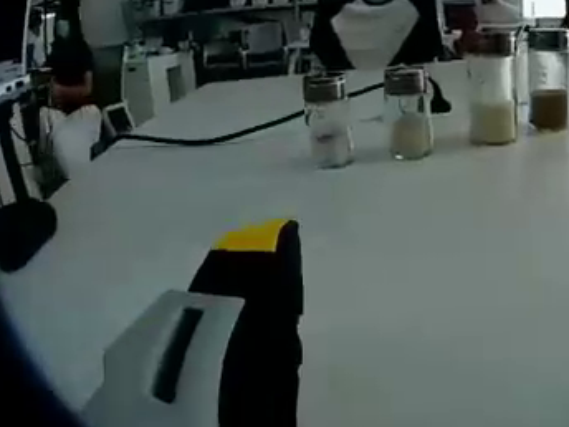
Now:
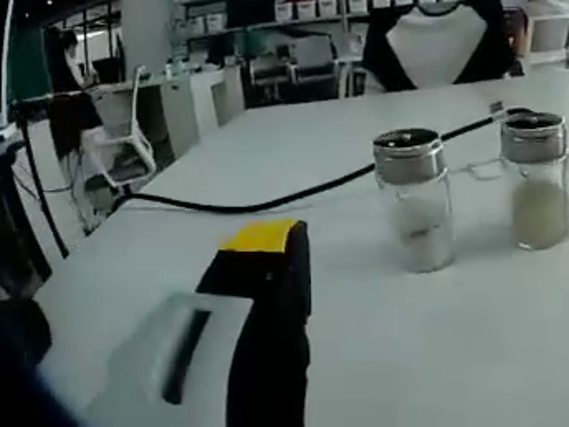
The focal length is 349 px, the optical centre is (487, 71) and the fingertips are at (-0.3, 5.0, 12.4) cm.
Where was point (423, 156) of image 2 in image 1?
[332, 83]
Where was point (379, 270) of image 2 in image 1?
[299, 169]
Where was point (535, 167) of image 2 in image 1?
[406, 100]
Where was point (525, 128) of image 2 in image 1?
[400, 73]
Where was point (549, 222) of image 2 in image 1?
[417, 142]
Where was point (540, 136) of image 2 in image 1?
[407, 77]
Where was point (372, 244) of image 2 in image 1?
[297, 156]
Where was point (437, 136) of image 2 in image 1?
[342, 74]
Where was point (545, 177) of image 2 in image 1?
[416, 112]
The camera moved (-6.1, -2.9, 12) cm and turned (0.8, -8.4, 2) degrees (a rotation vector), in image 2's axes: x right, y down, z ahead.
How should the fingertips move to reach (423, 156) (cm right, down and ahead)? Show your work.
In image 1: (332, 83)
Lens distortion: small
Without the rotation = (332, 83) rotated by (-0.8, 8.4, -2) degrees = (390, 91)
Parallax in y = 91 - 156 = -65 px
Pixels from centre = 91 - 71 = 20 px
Depth = (focal length · move down - pixels from centre · move ahead) / parallax = (349 · (-2.9) - 20 · 12) / (-65) = (-1012.1 - 240) / (-65) = -1252.1 / (-65) = 19.3 cm
Right of the camera = (x - centre x) · depth / focal length = (423 - 487) · 19.3 / 349 = -3.5 cm
Down from the camera = (y - centre y) · depth / focal length = (156 - 71) · 19.3 / 349 = 4.7 cm
Offset = (right, down, depth) - fingertips = (-3.5, 4.7, 19.3) - (-0.3, 5.0, 12.4) = (-3.2, -0.3, 6.9) cm
Between the fingers? no
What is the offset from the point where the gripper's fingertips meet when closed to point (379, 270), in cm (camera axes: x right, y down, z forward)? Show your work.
In image 1: (299, 169)
Lens distortion: too large to triangulate
Depth ≈ 19.8 cm
Right of the camera ≈ -7.3 cm
Down from the camera ≈ 13.3 cm
Offset = (right, down, depth) - fingertips = (-7.3, 13.3, 19.8) - (-0.3, 5.0, 12.4) = (-7.0, 8.3, 7.4) cm
Between the fingers? no
